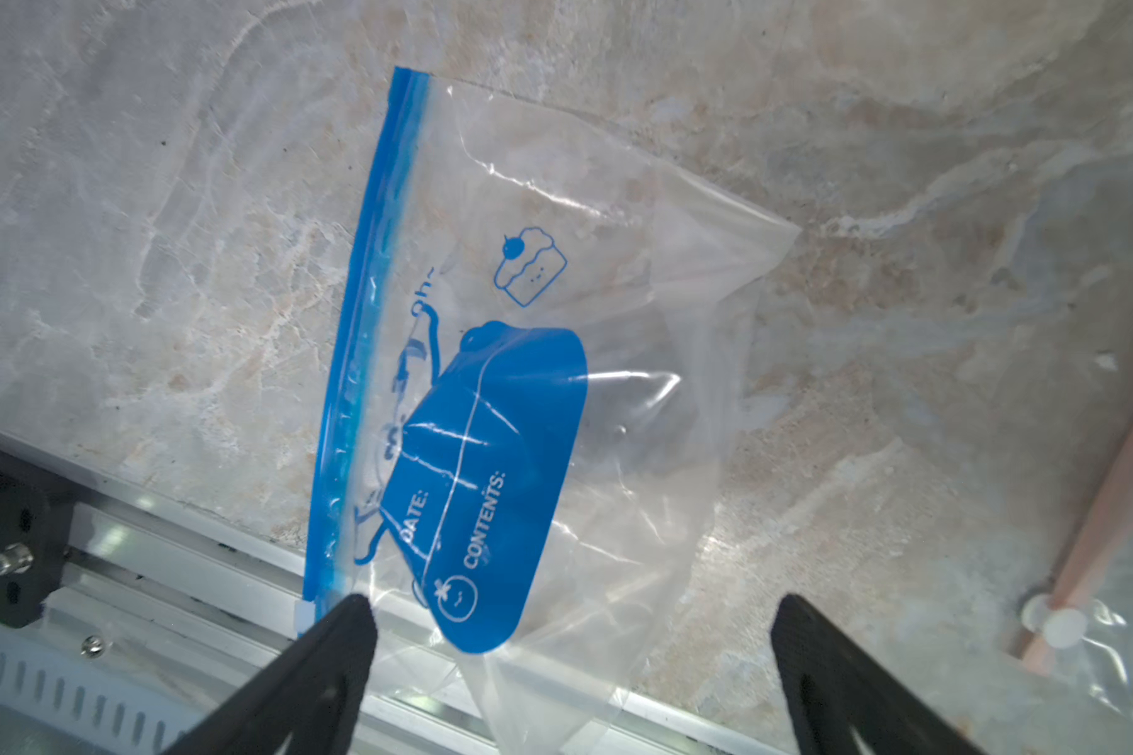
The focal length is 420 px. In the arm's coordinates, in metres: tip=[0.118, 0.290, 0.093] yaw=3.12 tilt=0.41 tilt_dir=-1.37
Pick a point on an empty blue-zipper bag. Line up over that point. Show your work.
Empty blue-zipper bag: pixel (654, 262)
Where the gripper would land: (599, 491)
Error right in the picture ≈ 0.021 m
Error up in the picture ≈ 0.088 m
Picture right, in the arm's axes = (cos(yaw), sin(yaw)) = (cos(3.12), sin(3.12)) = (-1.000, 0.022)
Picture up, in the arm's axes = (-sin(yaw), cos(yaw)) = (-0.022, -1.000)
Move = error right × picture right + error up × picture up = 0.021 × (-1.000, 0.022) + 0.088 × (-0.022, -1.000) = (-0.023, -0.088) m
Goal = tip + move = (0.118, 0.290) + (-0.023, -0.088) = (0.095, 0.202) m
Length of the move = √((-0.023)² + (-0.088)²) = 0.091 m
Lined up before moving (within 0.02 m)? 0.091 ≥ 0.02, so no
